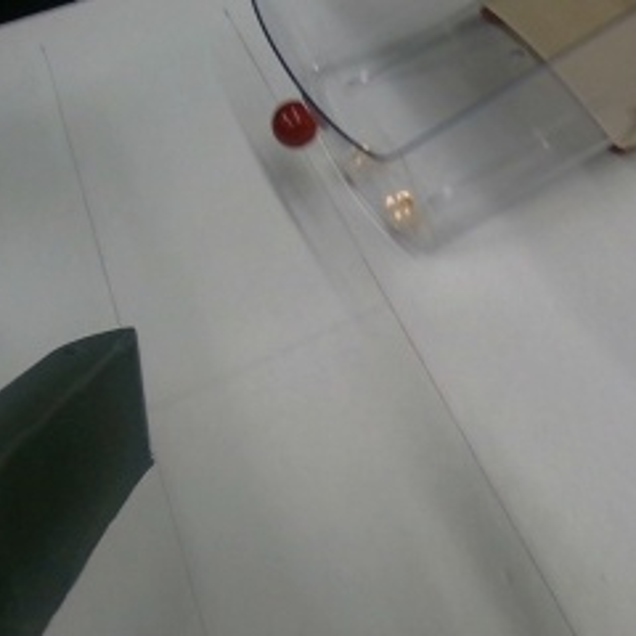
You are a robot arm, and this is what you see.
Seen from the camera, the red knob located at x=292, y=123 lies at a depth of 21 cm.
